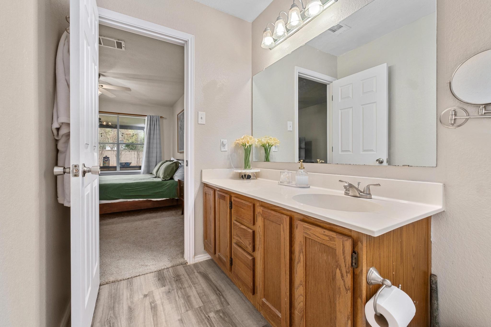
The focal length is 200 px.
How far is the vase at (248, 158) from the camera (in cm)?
203.5
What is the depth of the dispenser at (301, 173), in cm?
149.5
